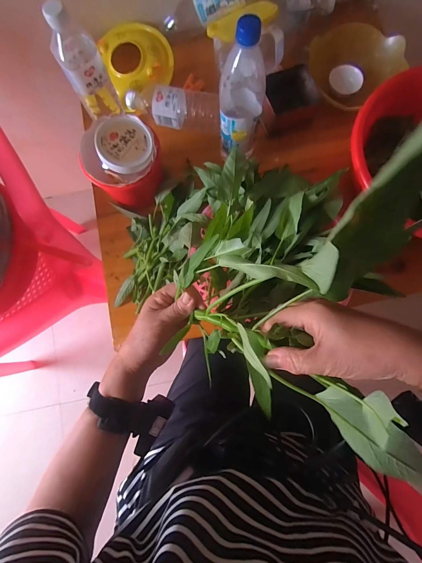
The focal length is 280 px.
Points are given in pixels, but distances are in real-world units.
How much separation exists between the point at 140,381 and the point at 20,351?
0.82 meters

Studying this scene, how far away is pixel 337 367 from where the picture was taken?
0.751 ft

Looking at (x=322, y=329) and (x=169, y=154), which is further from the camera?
(x=169, y=154)

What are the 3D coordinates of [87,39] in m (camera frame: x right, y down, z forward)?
(-0.193, -0.378, 0.436)

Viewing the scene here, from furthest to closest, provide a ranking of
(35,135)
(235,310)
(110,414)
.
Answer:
1. (35,135)
2. (235,310)
3. (110,414)

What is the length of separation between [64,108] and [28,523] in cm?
111.5

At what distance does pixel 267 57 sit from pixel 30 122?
2.649 ft

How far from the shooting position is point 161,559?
0.691 ft

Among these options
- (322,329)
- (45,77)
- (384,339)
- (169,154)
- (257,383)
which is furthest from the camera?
(45,77)

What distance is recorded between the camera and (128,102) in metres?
0.54

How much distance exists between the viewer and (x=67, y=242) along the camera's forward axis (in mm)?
579

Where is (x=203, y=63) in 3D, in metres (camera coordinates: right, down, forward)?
(-0.016, -0.477, 0.610)

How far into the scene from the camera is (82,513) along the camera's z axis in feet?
1.05

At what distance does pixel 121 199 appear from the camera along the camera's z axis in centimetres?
49.6

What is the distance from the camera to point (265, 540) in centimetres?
25.4

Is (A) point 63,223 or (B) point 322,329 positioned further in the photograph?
(A) point 63,223

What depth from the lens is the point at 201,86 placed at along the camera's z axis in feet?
1.94

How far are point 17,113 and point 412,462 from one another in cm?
119.8

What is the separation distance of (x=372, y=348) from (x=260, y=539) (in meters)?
0.20

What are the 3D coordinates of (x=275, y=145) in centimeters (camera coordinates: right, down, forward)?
(13.7, -28.7, 58.6)

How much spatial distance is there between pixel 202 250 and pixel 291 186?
246mm

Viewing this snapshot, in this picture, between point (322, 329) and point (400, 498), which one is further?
point (400, 498)

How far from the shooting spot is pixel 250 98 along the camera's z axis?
0.42 meters
